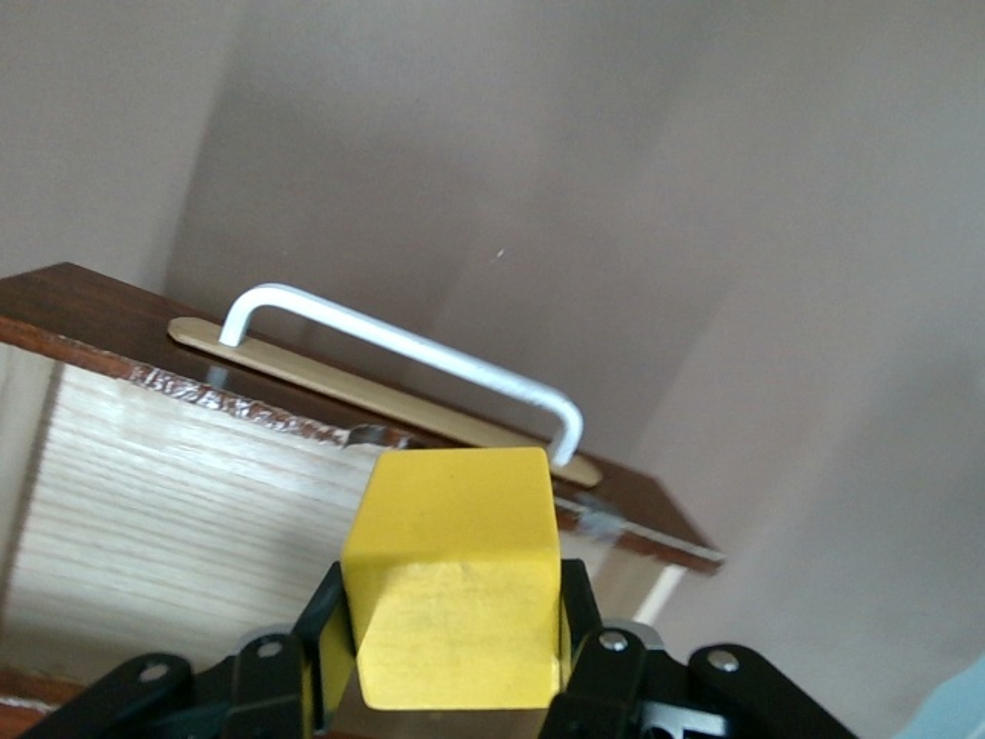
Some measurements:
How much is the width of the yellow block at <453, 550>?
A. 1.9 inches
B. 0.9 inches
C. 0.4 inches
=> A
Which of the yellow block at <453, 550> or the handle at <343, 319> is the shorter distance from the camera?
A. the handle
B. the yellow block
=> B
